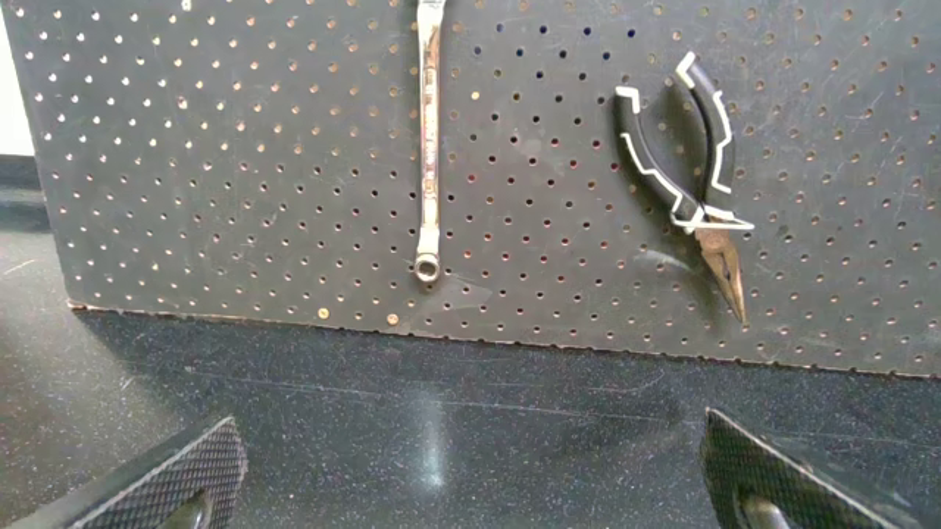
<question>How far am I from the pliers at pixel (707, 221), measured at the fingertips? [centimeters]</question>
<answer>Roughly 25.9 cm.</answer>
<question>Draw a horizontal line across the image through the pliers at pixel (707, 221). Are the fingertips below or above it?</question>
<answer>Below.</answer>
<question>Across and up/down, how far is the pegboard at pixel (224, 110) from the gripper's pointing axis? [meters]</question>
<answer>Left by 0.174 m / up by 0.025 m.</answer>
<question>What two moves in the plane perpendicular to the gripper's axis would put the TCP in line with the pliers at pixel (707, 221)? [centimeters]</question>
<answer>Right by 14.0 cm / down by 3.3 cm.</answer>
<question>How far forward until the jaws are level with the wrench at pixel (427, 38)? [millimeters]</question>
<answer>Roughly 239 mm.</answer>
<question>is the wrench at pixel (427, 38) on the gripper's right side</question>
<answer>No.</answer>
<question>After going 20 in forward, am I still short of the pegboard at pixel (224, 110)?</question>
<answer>No.</answer>
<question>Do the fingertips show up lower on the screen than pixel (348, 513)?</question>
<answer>No.</answer>
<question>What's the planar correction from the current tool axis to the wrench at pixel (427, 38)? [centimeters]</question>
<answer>Left by 3.5 cm / up by 6.9 cm.</answer>
